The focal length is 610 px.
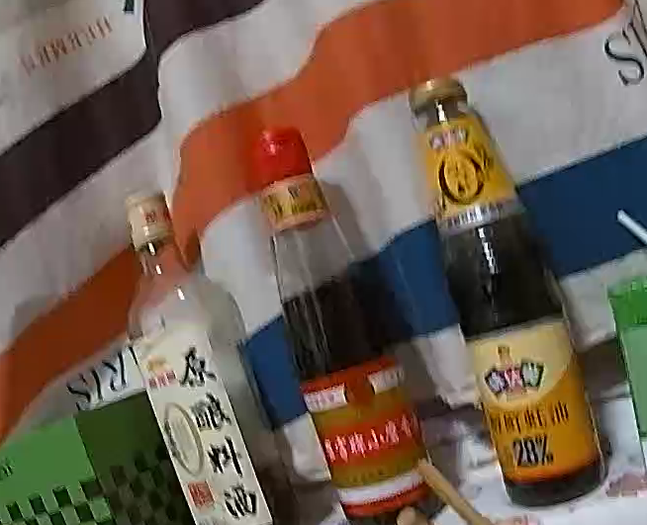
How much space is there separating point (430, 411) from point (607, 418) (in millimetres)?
128

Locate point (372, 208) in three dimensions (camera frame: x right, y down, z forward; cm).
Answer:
(3.0, -3.5, 38.8)

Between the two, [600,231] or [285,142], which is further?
[285,142]

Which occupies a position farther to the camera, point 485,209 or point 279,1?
point 279,1

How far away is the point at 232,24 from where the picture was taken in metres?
0.43

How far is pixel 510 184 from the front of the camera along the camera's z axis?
32.6 cm

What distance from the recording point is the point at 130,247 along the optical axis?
19.22 inches

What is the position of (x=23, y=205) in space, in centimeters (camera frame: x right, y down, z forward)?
(-23.5, -5.8, 44.1)

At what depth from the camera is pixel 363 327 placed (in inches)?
14.06

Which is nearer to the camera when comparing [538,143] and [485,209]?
[485,209]

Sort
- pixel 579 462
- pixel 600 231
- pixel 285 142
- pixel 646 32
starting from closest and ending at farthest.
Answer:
pixel 646 32 < pixel 579 462 < pixel 600 231 < pixel 285 142

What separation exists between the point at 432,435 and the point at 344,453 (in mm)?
104

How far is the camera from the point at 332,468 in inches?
13.87

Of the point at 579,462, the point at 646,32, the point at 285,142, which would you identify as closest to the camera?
the point at 646,32

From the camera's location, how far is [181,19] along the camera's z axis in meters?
0.42

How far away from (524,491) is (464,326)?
0.10 m

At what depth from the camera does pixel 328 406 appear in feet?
1.14

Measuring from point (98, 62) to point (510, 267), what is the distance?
378mm

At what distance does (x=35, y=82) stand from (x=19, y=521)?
33.4 centimetres

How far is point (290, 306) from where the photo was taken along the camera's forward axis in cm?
37.2

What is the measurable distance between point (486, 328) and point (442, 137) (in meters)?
0.11

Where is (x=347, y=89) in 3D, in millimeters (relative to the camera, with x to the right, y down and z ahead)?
(13, -111, 374)

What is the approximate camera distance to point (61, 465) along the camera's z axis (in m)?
0.34
